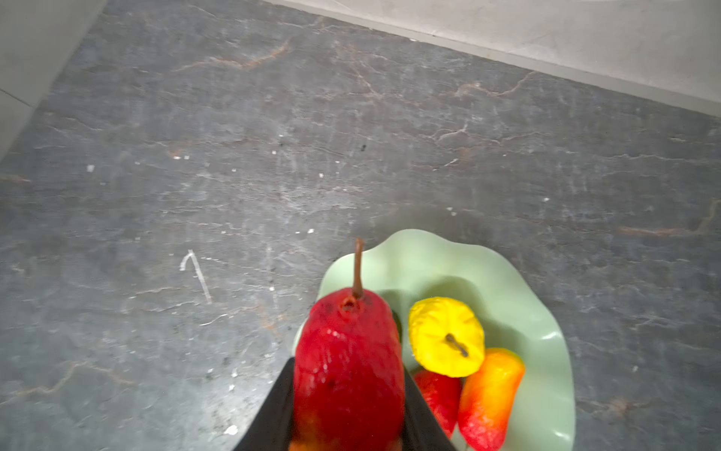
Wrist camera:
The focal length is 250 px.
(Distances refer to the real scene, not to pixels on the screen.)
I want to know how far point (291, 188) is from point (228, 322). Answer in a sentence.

That's roughly 6.5 inches.

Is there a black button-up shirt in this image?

nope

